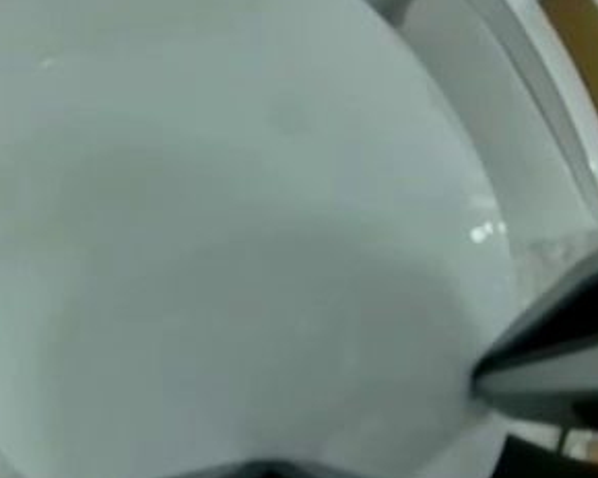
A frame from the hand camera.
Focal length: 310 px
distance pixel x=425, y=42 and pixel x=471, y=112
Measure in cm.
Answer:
19.0 centimeters.
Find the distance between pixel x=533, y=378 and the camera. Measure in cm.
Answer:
11.8 centimeters.
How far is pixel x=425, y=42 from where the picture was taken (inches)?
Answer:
26.4 inches.
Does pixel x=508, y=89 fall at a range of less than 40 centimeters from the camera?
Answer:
No.
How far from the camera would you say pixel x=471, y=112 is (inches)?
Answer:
25.7 inches.
